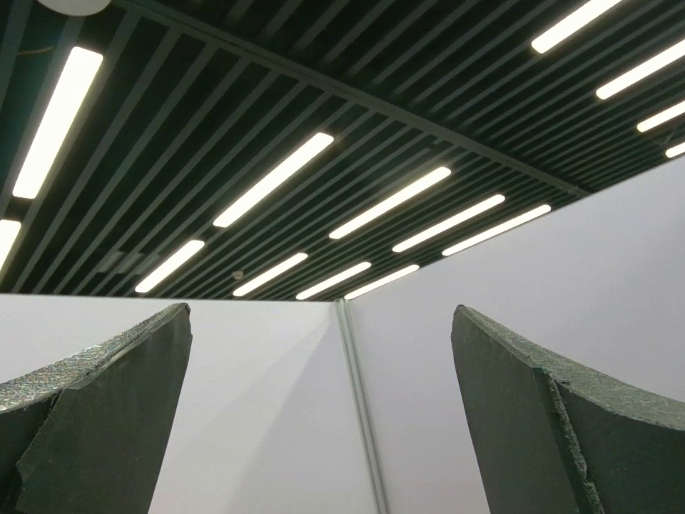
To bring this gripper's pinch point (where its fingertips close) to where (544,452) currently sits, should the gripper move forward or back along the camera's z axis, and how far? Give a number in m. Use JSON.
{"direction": "back", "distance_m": 0.061}

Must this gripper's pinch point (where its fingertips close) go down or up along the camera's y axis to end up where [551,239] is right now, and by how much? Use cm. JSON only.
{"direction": "up", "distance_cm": 5.6}

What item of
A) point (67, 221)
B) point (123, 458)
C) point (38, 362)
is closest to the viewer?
point (123, 458)

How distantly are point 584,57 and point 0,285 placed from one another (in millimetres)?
4142

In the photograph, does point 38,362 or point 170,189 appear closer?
point 38,362

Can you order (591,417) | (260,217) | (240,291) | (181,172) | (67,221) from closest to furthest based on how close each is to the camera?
(591,417), (181,172), (67,221), (260,217), (240,291)

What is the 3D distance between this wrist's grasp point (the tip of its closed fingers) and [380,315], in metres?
1.129

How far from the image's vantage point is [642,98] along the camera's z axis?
2.787 metres

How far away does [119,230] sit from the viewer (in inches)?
119.14

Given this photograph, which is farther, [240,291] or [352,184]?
[240,291]

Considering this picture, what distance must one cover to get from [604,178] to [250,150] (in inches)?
111.02

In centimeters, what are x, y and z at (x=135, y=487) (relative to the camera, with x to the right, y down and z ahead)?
(-4.8, 5.3, 10.3)

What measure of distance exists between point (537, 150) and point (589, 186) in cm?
98.6

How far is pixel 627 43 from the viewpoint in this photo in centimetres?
232.0

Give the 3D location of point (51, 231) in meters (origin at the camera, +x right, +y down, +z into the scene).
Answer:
(-1.816, -0.159, 2.794)

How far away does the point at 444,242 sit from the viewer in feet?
14.231

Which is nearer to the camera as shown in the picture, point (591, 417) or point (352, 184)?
point (591, 417)

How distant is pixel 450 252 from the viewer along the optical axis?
4422mm

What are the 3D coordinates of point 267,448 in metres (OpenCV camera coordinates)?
(-0.171, 0.436, 1.042)

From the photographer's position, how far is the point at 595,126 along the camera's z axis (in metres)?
2.974

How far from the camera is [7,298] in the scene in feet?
2.636

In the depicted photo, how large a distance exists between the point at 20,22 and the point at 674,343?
1.956m

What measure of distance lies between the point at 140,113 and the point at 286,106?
26.70 inches

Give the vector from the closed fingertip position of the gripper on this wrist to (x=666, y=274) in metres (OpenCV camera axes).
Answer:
(0.565, 0.010, 0.667)

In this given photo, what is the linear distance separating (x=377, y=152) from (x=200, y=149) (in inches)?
40.37

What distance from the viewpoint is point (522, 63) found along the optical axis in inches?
90.44

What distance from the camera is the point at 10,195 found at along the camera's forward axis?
7.536 feet
